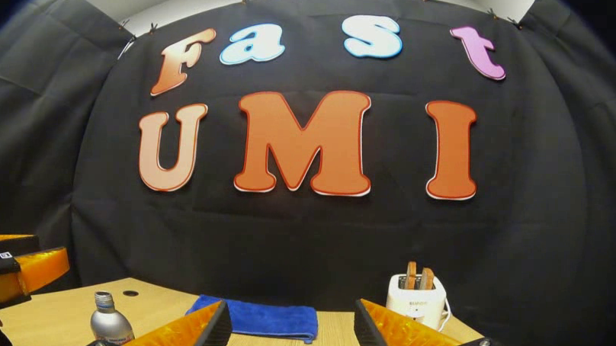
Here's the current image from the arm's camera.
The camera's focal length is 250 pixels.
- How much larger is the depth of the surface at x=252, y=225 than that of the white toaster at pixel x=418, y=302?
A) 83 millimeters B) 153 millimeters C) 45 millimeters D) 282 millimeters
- D) 282 millimeters
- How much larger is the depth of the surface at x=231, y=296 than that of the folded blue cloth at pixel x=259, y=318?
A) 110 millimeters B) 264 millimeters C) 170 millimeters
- A) 110 millimeters
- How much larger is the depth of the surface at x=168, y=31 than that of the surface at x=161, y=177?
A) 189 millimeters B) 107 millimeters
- A) 189 millimeters
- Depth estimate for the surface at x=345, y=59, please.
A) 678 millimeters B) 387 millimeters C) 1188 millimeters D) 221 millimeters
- A) 678 millimeters
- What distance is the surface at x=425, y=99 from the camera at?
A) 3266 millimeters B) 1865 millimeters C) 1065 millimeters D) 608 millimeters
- D) 608 millimeters
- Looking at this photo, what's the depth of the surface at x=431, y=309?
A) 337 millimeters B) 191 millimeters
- A) 337 millimeters
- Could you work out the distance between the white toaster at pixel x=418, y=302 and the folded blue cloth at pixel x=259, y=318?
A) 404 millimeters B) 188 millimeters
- A) 404 millimeters
